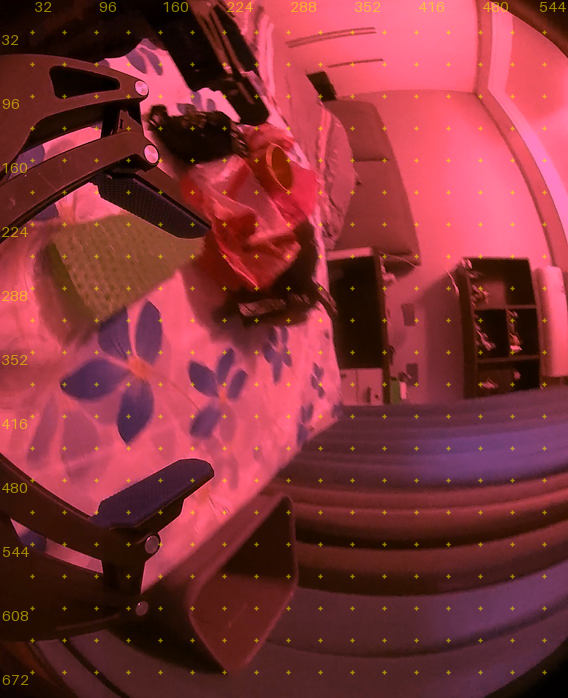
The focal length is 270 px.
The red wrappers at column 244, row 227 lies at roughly 9.2 inches from the camera.
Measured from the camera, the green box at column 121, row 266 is 5.5 inches away.
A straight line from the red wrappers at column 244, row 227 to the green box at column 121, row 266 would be 5.1 inches long.
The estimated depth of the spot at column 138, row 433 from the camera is 6.9 inches.
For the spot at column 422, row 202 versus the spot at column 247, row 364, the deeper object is the spot at column 422, row 202.
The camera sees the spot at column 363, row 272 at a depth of 66.9 inches.
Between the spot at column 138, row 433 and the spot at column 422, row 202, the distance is 94.2 inches.
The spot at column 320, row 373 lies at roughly 25.6 inches from the camera.
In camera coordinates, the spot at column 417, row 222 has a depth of 71.1 inches.
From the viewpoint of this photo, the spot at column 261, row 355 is 14.5 inches away.
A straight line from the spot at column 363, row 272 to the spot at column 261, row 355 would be 60.4 inches long.
